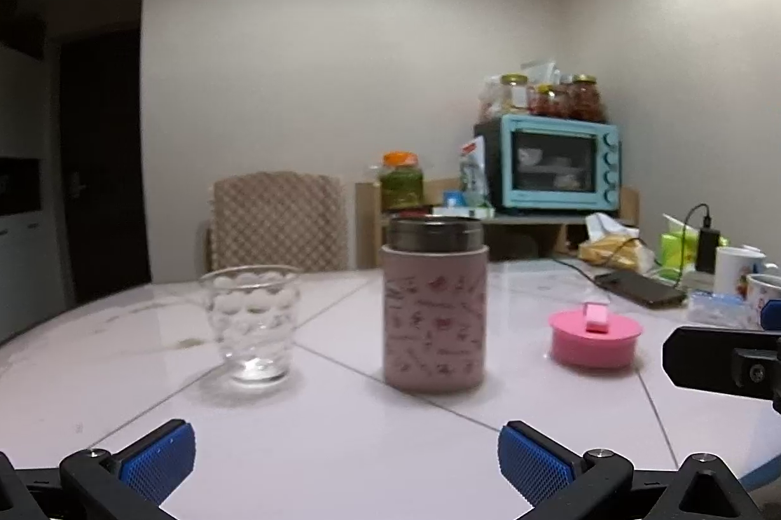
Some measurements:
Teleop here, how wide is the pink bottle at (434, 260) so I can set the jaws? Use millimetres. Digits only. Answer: 78
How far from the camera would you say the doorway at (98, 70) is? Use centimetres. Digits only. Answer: 267.0
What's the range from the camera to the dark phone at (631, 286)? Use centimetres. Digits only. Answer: 62.0
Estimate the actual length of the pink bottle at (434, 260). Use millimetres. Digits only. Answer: 133
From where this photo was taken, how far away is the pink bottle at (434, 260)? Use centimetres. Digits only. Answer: 33.8
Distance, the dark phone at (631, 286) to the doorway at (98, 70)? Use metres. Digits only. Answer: 3.359
